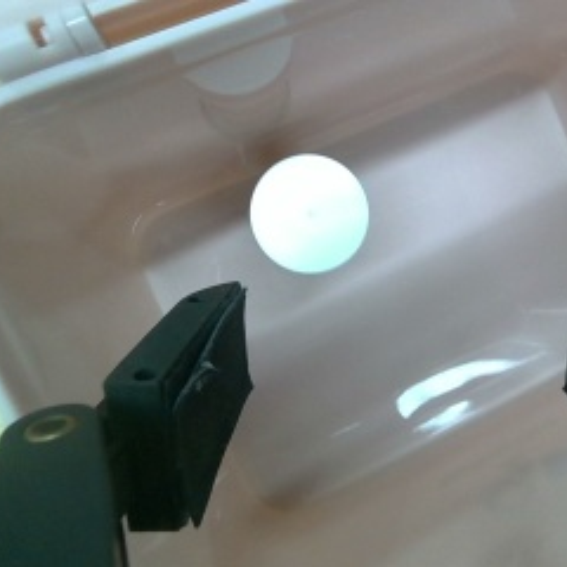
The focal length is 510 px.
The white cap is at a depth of 7 inches.
